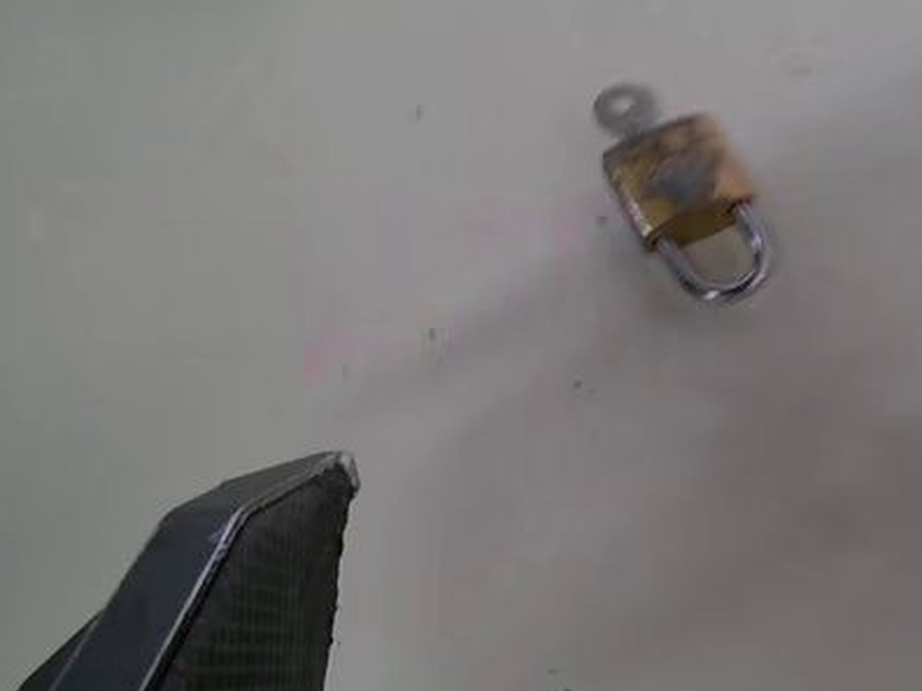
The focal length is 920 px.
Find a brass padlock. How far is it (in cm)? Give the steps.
Position in the image: (683, 189)
Edges: (629, 219), (737, 159)
Apparent size = √((737 - 629)² + (219 - 159)²) = 124 px
Physical size ≈ 2.3 cm
Depth = focal length × physical size / apparent size = 920 × 2.3 / 124 = 17.1 cm
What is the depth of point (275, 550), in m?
0.08
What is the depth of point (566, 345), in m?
0.17
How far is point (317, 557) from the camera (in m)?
0.09
